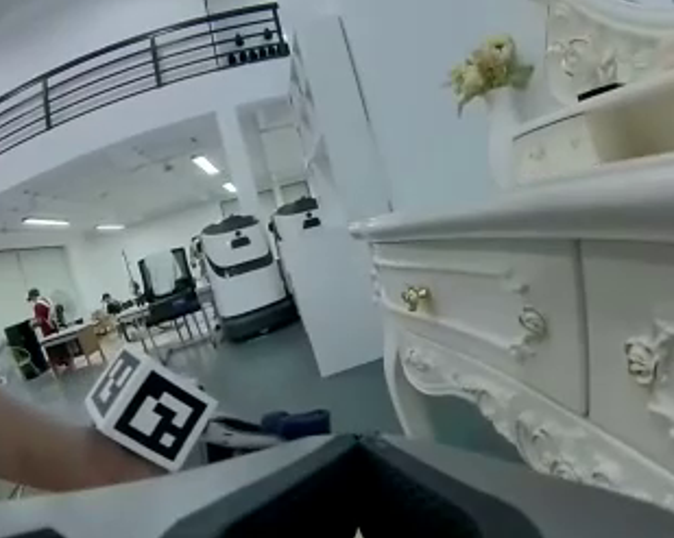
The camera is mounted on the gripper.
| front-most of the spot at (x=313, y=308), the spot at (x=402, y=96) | The spot at (x=402, y=96) |
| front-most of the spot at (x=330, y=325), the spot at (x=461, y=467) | The spot at (x=461, y=467) |
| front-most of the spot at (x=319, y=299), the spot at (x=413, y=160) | The spot at (x=413, y=160) |
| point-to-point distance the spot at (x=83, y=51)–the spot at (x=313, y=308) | 4.7 meters |
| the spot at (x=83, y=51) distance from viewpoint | 3.3 meters |
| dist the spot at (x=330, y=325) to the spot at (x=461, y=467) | 1.7 meters |
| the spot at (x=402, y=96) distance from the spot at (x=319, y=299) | 1.1 meters |
